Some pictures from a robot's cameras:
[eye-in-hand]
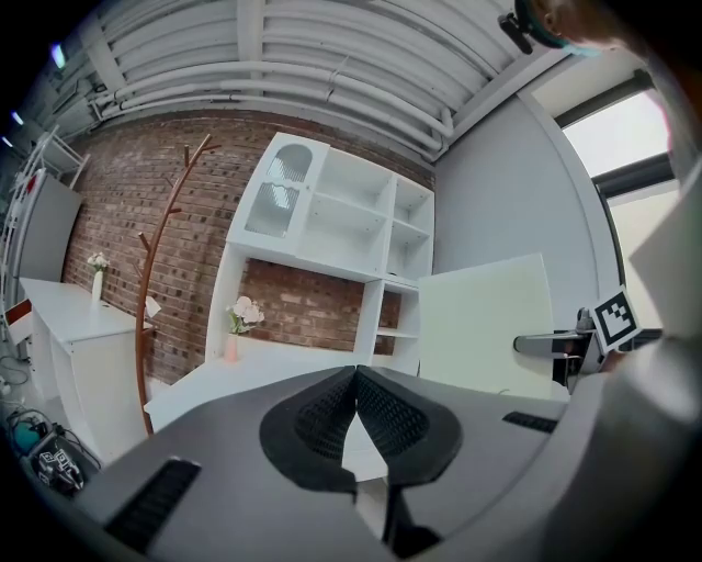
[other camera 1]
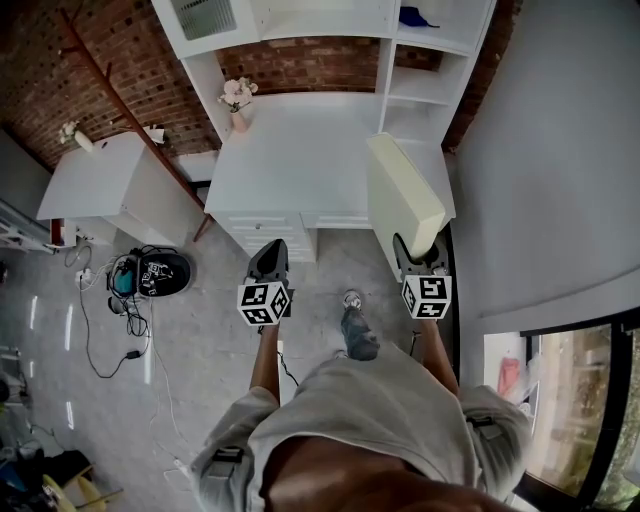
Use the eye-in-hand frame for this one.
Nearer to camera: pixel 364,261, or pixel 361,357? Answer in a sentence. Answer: Pretty sure it's pixel 361,357.
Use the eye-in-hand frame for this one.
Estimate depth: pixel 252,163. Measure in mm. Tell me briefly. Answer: Around 907 millimetres.
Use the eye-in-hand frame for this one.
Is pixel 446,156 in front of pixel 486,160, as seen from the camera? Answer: no
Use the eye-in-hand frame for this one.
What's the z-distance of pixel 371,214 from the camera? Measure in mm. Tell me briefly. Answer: Roughly 809 millimetres.
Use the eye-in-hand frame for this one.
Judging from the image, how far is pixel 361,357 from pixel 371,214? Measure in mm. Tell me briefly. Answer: Around 733 millimetres.
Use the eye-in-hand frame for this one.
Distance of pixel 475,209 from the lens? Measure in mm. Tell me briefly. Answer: 957 millimetres, roughly.
